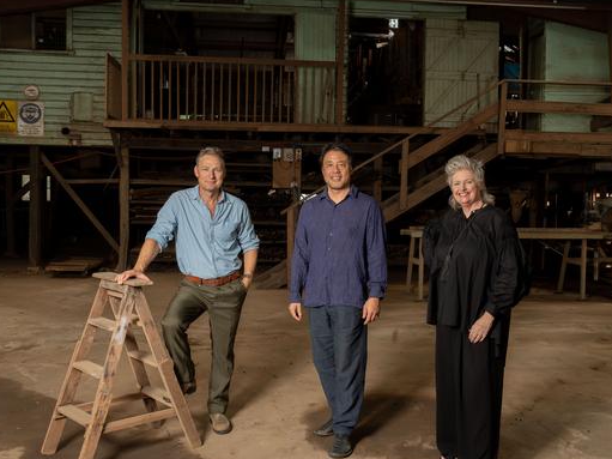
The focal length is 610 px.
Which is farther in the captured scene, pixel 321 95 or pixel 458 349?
pixel 321 95

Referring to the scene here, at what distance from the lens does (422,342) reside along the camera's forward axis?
20.8ft

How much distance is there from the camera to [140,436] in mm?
3703

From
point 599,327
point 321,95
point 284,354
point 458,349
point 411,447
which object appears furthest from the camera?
point 321,95

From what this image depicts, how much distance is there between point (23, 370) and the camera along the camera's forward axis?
16.5 feet

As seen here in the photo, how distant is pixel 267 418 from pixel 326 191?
1599mm

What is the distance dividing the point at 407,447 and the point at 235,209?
1.80 meters

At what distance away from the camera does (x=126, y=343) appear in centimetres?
354

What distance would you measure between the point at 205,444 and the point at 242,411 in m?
0.62

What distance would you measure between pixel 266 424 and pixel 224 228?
1.32 m

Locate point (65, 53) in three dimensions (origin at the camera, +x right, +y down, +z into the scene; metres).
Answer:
(-4.59, -3.35, 11.55)

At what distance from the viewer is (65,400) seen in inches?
134

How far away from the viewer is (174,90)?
1464cm

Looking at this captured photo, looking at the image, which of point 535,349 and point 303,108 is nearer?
point 535,349

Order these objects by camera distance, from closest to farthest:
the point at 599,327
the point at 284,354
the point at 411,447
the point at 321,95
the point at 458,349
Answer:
the point at 458,349 → the point at 411,447 → the point at 284,354 → the point at 599,327 → the point at 321,95

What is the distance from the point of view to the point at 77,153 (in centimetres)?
1254

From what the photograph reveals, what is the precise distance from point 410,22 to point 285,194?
4349 millimetres

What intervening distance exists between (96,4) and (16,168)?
4.32 meters

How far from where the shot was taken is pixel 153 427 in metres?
3.85

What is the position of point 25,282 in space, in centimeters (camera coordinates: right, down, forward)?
(-477, 90, 1020)

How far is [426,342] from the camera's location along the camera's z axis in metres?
6.35

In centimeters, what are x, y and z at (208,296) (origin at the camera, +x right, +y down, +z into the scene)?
(-60, 41, 373)

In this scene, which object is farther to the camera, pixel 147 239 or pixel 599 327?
pixel 599 327
